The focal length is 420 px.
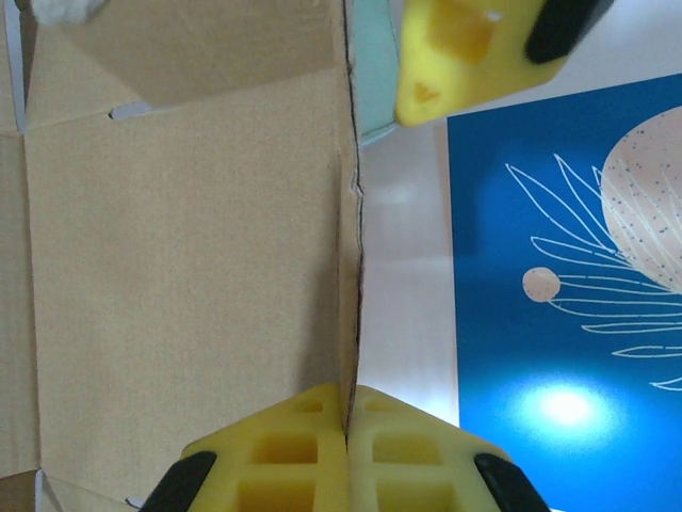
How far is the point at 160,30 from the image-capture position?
113 mm

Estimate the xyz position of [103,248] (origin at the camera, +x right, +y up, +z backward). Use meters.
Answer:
(-0.075, 0.003, -0.132)

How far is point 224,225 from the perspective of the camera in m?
0.12

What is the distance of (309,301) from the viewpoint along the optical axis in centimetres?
11.9

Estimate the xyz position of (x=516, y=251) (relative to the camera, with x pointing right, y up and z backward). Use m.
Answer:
(0.189, 0.005, -0.445)

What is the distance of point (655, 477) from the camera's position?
0.39 m

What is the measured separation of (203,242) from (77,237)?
45mm

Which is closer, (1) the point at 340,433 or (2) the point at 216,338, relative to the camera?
(1) the point at 340,433

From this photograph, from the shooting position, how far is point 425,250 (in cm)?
48.8

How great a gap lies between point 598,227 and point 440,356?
212 millimetres

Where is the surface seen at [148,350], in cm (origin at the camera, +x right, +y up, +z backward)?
(-6.0, -3.0, -13.0)

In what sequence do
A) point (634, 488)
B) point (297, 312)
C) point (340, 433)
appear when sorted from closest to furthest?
point (340, 433), point (297, 312), point (634, 488)

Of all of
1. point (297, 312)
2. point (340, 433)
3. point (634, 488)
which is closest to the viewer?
point (340, 433)

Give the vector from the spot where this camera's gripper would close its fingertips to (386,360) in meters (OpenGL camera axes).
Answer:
(0.056, -0.092, -0.414)

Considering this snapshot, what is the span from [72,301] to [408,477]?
0.12 m

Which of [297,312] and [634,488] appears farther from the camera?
[634,488]

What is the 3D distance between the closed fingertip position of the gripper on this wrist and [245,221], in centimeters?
5.9

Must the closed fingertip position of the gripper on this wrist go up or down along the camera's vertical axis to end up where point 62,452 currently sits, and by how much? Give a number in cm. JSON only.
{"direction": "down", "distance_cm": 3.3}

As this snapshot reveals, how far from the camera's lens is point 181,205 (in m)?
0.13

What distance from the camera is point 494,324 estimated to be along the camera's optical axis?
0.45 metres

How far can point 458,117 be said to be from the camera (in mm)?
469

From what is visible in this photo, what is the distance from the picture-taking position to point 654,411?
389 millimetres

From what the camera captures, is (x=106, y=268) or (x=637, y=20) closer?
(x=106, y=268)

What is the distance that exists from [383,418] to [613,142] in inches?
17.36

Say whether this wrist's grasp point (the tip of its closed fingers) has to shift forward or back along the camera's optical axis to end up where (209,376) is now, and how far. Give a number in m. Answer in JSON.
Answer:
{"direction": "forward", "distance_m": 0.032}

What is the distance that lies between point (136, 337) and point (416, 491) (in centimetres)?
10.4

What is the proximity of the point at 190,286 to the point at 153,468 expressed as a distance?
0.06 metres
